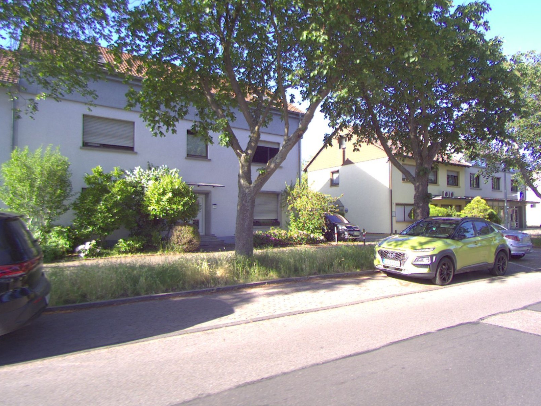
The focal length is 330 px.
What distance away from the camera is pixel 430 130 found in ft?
45.2

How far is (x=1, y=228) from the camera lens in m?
3.84

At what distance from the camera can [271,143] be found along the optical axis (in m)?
19.3

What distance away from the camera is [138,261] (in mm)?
8040

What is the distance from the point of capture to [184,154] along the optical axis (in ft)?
53.1

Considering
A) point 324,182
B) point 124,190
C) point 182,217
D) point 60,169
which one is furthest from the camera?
point 324,182

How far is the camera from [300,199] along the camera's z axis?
1820 centimetres

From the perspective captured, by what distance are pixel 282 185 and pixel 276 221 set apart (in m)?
2.06

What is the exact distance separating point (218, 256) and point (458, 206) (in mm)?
29476

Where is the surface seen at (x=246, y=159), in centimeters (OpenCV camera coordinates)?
(-61, -107, 852)

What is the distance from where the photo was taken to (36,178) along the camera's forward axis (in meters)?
10.5

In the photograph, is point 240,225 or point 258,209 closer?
point 240,225

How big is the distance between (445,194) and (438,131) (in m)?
17.7

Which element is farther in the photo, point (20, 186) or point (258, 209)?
point (258, 209)

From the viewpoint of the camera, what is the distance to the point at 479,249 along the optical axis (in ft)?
29.1

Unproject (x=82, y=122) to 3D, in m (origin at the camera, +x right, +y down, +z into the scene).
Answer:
(-7.85, -3.21, 13.83)

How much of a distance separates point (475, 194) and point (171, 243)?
25.4m

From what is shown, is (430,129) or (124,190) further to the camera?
(430,129)

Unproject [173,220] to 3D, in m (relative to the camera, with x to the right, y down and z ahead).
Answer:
(-4.30, 0.76, 14.69)

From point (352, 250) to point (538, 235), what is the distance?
13.8m

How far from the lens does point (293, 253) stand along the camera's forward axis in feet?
31.0

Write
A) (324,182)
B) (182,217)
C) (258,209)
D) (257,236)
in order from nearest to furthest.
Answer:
(182,217)
(257,236)
(258,209)
(324,182)

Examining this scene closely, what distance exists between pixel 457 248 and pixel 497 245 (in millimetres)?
2135
